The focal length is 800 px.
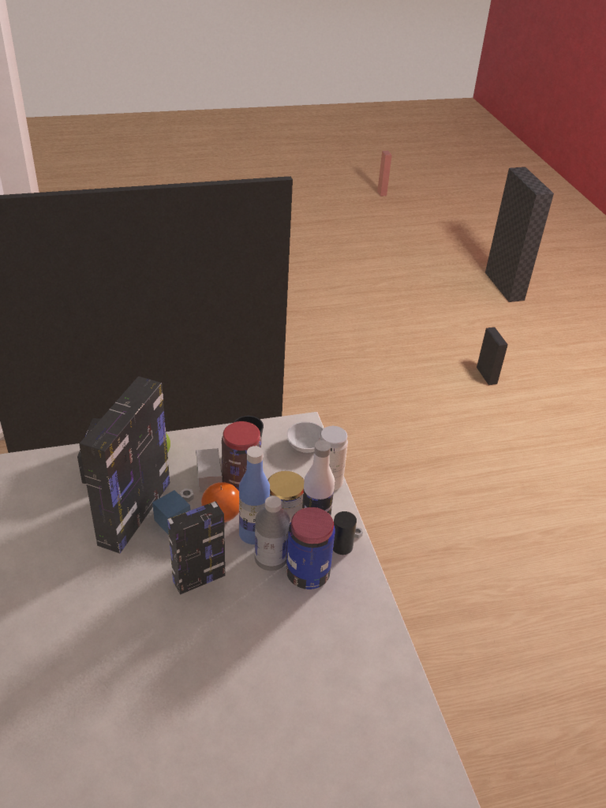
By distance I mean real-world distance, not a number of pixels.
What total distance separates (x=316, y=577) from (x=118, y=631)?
1.226 feet

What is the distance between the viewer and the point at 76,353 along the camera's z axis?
2.092 meters

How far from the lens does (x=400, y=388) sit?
11.334ft

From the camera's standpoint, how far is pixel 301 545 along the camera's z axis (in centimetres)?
146.0

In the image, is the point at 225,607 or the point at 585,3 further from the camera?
the point at 585,3

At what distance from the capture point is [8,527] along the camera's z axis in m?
1.622

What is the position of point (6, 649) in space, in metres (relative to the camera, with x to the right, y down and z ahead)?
(-0.522, 0.433, 1.412)

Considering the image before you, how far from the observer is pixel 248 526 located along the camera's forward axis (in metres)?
1.587

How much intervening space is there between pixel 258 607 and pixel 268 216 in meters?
0.967

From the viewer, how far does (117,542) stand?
5.128ft

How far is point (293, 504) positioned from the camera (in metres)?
1.690

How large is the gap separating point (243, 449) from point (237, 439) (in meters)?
0.025

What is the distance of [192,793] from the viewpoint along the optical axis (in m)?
1.241

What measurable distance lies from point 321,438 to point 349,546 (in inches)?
8.99

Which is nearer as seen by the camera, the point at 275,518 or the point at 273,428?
the point at 275,518

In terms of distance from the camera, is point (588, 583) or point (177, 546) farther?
point (588, 583)

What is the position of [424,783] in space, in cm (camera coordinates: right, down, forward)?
(19.3, 60.2, 127.0)
